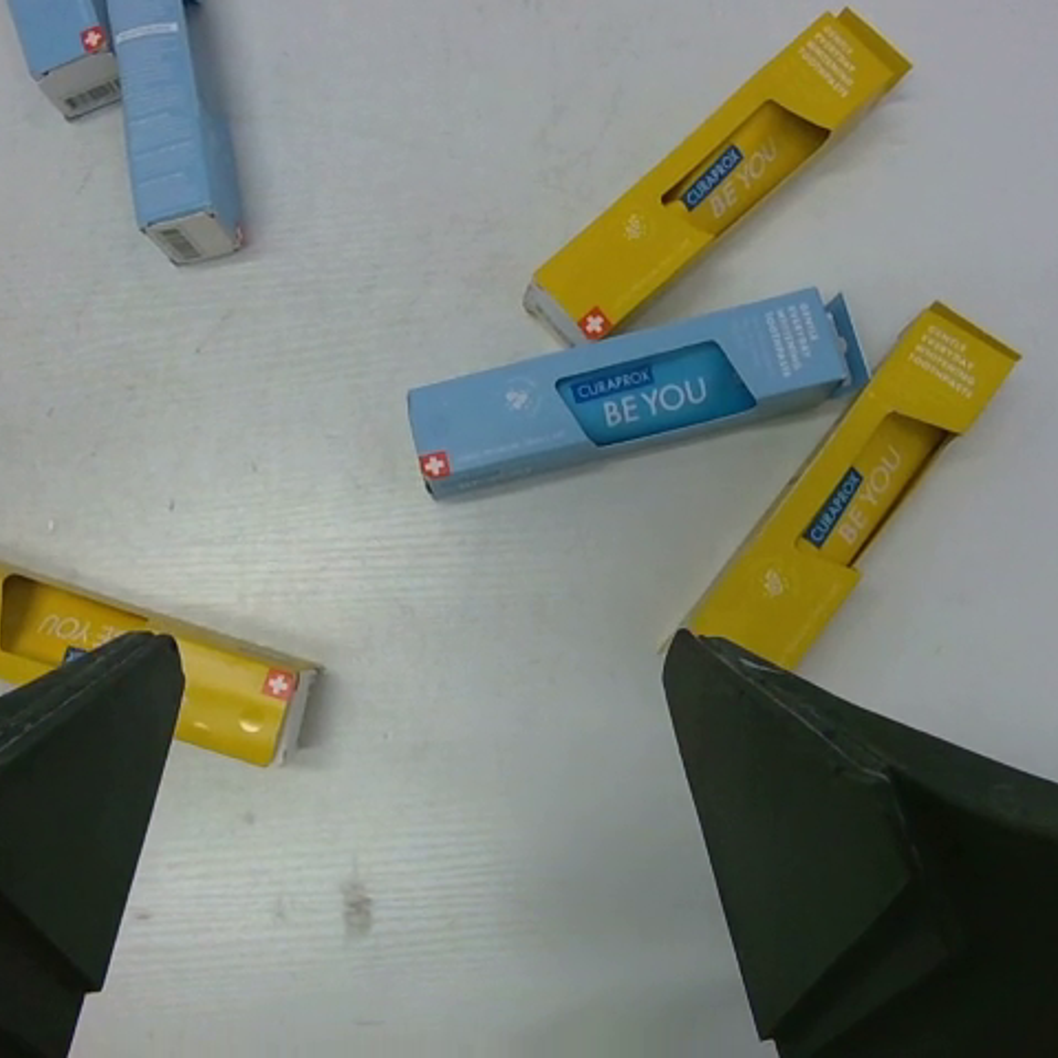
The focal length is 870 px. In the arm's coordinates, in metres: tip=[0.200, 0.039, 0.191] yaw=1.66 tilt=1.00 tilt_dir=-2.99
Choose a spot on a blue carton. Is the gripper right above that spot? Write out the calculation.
Blue carton: at (624, 397)
Going straight down, the gripper lands at: (462, 637)
Offset right in the picture ≈ 0.062 m
Offset up in the picture ≈ 0.090 m
Picture right, in the arm's axes = (cos(yaw), sin(yaw)) = (cos(1.66), sin(1.66)) = (-0.089, 0.996)
Picture up, in the arm's axes = (-sin(yaw), cos(yaw)) = (-0.996, -0.089)
Move = offset right * picture right + offset up * picture up = 0.062 * (-0.089, 0.996) + 0.090 * (-0.996, -0.089) = (-0.095, 0.054) m
New position = tip + move = (0.200, 0.039) + (-0.095, 0.054) = (0.105, 0.093) m
Length of the move = sqrt((-0.095)^2 + 0.054^2) = 0.109 m
Lined up (within 0.02 m)? 0.109 >= 0.02, so no
